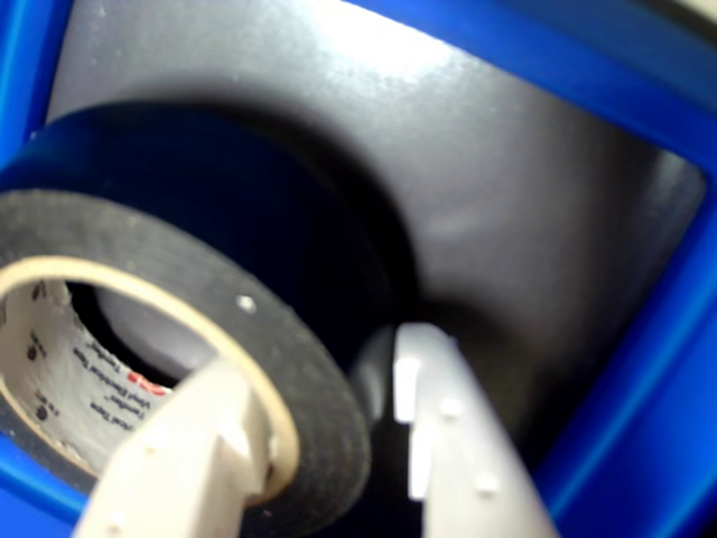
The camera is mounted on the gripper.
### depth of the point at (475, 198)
The distance between the lens and the point at (475, 198) is 4.2 inches.

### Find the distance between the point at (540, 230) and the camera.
In camera coordinates, the point at (540, 230) has a depth of 4.2 inches.

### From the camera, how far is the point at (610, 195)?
Relative to the camera, the point at (610, 195) sits at a depth of 4.0 inches.

